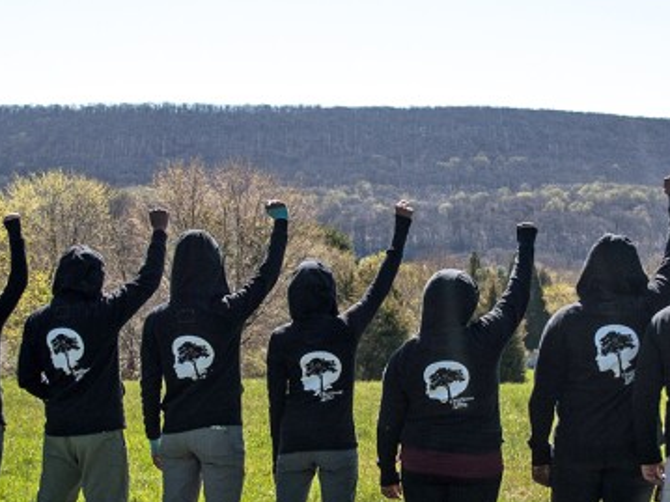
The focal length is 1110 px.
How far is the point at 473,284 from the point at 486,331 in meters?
0.33

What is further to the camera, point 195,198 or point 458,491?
point 195,198

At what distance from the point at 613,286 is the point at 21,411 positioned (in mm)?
15793

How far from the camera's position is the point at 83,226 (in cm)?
6508

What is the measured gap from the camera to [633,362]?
6.92m

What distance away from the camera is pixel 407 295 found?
69.5 m

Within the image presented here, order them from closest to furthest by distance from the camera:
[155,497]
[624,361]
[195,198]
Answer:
[624,361]
[155,497]
[195,198]

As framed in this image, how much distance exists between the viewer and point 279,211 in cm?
785

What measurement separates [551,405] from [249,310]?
2189mm

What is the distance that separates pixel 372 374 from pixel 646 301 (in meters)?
42.1

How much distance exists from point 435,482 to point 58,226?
6037 centimetres

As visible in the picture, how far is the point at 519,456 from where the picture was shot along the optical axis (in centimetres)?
1675

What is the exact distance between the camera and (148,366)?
7890 mm

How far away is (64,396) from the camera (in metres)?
8.01

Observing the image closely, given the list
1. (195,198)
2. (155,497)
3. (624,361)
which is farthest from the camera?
(195,198)

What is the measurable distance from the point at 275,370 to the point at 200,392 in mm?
560

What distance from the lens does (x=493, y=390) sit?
708cm

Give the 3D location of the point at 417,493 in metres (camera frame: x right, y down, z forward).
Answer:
(0.53, 1.55, 7.04)

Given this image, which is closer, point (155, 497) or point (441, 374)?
point (441, 374)

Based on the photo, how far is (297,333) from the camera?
24.1ft

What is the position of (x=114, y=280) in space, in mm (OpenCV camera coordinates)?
(-11489, 1607, 60121)

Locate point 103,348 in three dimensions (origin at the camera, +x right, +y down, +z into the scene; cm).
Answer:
(-162, 69, 808)
